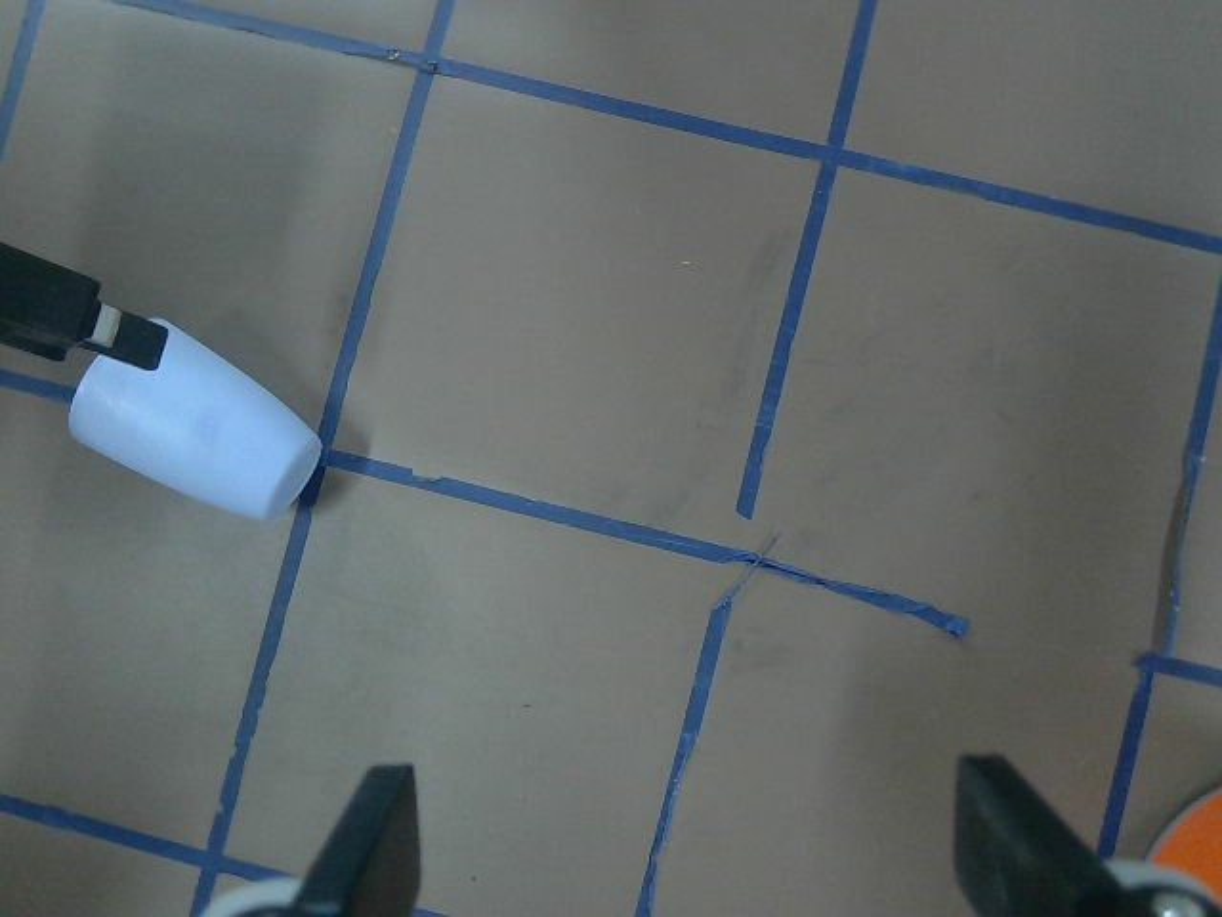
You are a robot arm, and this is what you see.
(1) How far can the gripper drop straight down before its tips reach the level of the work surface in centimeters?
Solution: 34.3
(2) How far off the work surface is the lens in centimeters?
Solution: 50.7
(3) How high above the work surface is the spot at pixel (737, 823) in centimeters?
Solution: 0.0
